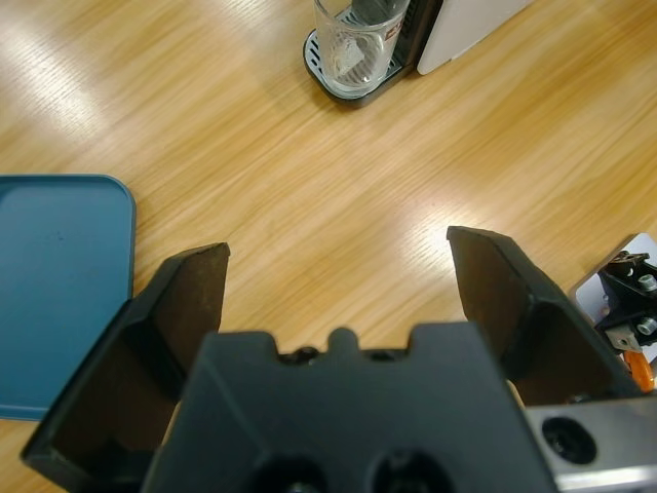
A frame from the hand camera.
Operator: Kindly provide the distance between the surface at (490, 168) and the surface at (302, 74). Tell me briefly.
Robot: Close to 22.1 cm.
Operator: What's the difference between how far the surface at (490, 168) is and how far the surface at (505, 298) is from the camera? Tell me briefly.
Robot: Looks like 23.5 cm.
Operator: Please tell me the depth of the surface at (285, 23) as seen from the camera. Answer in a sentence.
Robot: The depth is 32.2 cm.
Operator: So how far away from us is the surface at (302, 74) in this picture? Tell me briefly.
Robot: About 32.0 cm from the camera.
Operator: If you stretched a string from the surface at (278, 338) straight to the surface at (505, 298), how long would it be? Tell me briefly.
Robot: roughly 24.9 cm
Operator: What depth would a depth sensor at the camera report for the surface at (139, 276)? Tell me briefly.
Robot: About 30.1 cm.
